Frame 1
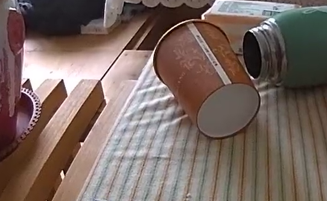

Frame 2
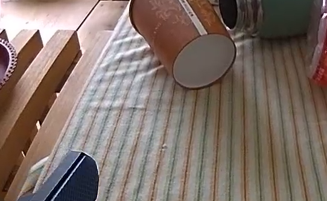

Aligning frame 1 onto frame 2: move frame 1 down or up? Up
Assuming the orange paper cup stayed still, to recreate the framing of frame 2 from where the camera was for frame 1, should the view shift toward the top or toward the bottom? Toward the bottom
